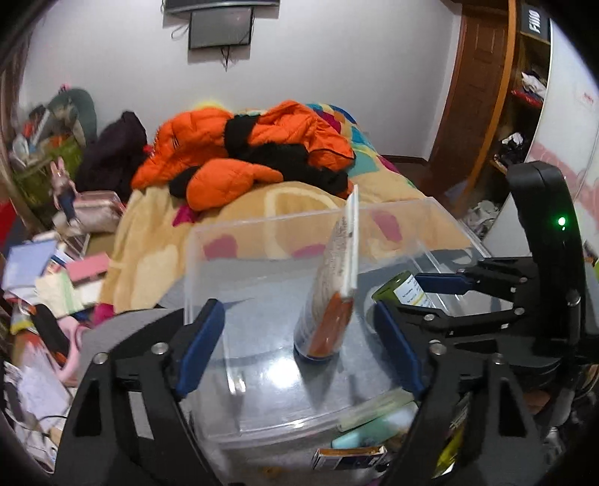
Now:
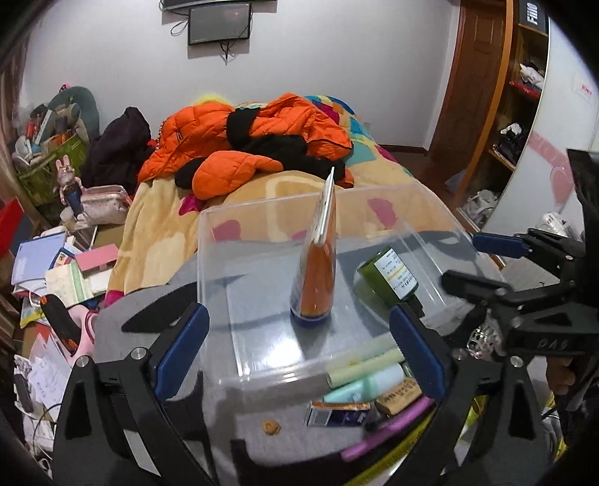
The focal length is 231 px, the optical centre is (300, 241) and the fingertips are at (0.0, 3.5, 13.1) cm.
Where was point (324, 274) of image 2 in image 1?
[340, 312]
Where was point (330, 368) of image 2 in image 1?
[342, 419]
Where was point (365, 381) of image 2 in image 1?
[378, 424]
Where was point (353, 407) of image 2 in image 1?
[366, 453]
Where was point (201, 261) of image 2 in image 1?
[190, 285]
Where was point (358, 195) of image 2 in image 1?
[363, 209]
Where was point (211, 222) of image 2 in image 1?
[203, 239]
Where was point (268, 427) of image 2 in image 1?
[270, 473]
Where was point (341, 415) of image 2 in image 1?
[352, 460]
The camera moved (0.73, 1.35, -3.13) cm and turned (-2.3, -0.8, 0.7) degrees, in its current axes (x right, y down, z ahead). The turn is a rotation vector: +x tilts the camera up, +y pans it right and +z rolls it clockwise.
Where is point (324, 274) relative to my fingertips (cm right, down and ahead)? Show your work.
Match in image 1: (340, 312)
Lens distortion: too large to triangulate
Estimated depth ~ 14.4 cm
Right of the camera = (x - centre x) * depth / focal length = (324 - 300) * 14.4 / 231 = 1.5 cm
Down from the camera = (y - centre y) * depth / focal length = (274 - 241) * 14.4 / 231 = 2.1 cm
From the fingertips = (right, down, depth) - fingertips = (1.5, 2.1, 14.4) - (0.0, 3.5, 13.1) = (1.5, -1.4, 1.3) cm
If I closed now, would that point be between the fingertips? no
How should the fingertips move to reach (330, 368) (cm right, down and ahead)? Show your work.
Match in image 1: (342, 419)
Lens distortion: too large to triangulate
Estimated depth ~ 16.5 cm
Right of the camera ~ 2.4 cm
Down from the camera ~ 10.3 cm
From the fingertips = (right, down, depth) - fingertips = (2.4, 10.3, 16.5) - (0.0, 3.5, 13.1) = (2.4, 6.8, 3.4) cm
If I closed now, would that point be between the fingertips? no
